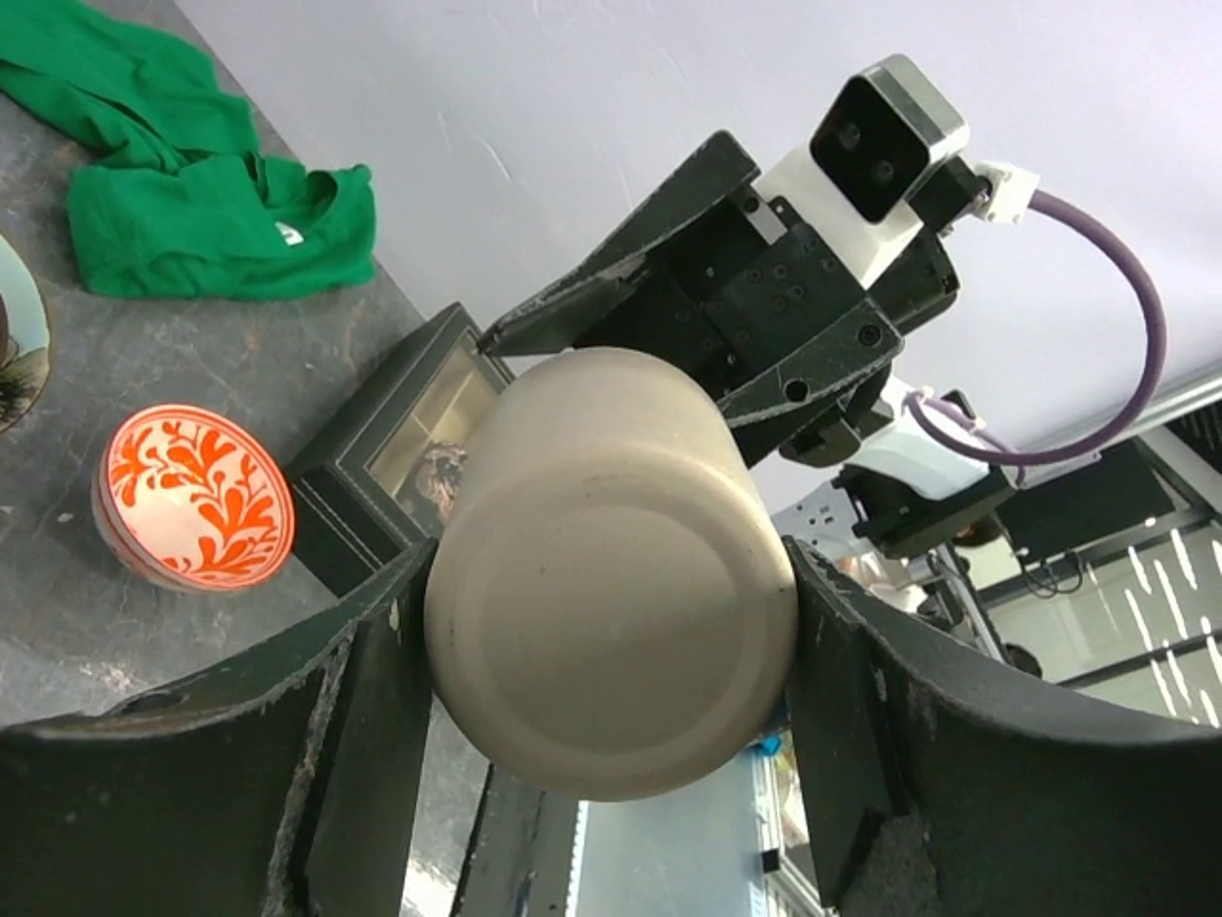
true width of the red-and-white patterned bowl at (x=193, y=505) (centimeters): 11.2
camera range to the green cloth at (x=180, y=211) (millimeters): 532
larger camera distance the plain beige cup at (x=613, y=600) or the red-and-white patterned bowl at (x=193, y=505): red-and-white patterned bowl
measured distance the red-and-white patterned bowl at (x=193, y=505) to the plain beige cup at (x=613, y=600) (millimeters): 430
